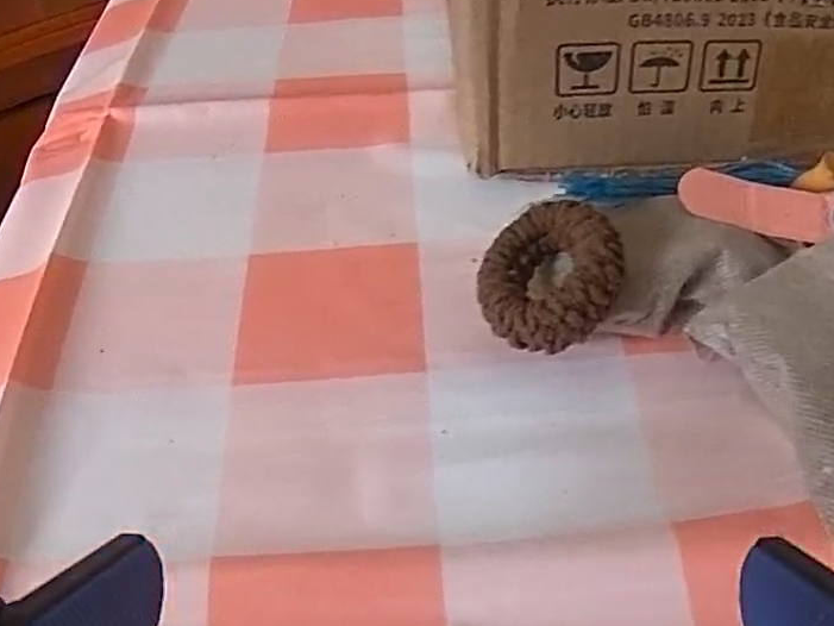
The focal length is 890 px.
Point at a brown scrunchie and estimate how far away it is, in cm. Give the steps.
Location: (532, 311)
Edge pixels: (511, 344), (590, 205)
Size in the image = √((590 − 511)² + (344 − 205)²) = 160 px
True size ≈ 4.5 cm
Distance from the camera = focal length × true size ÷ size in the image = 890 × 4.5 ÷ 160 = 25.0 cm
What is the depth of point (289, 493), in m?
0.217
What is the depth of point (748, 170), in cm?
29.3
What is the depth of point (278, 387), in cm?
24.3
